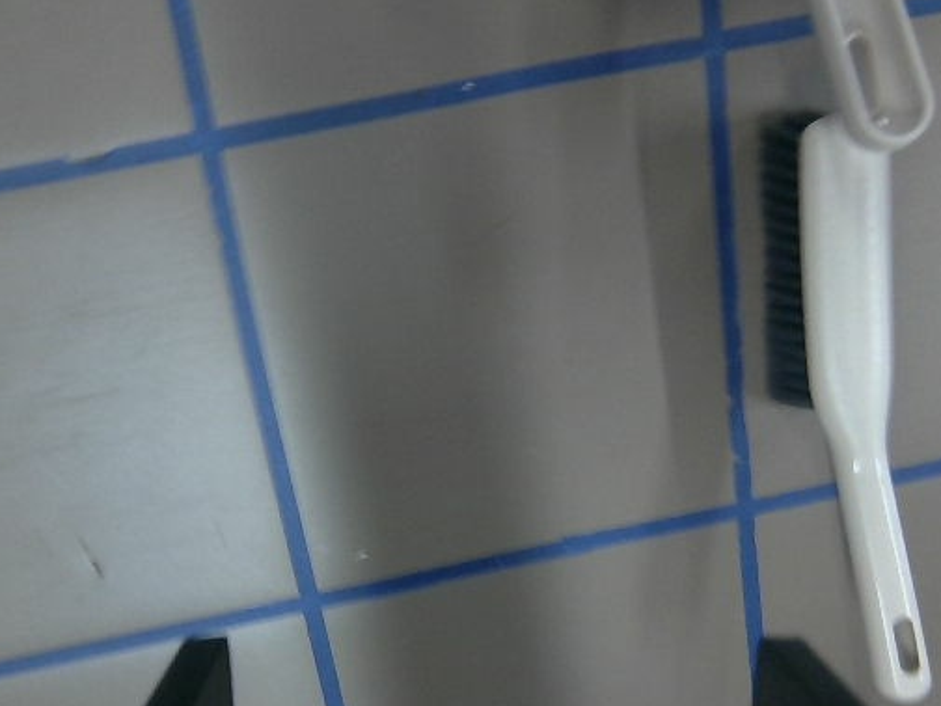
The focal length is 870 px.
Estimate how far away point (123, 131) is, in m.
0.394
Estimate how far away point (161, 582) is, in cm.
45.1
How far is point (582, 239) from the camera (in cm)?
42.8
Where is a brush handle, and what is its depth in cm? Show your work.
Location: (846, 176)
Edge pixels: (837, 116), (882, 691)
Span in pixels = √((882 − 837)² + (691 − 116)²) = 577 px
Real span ≈ 26.7 cm
Distance = focal length × real span / span in pixels = 870 × 26.7 / 577 = 40.3 cm
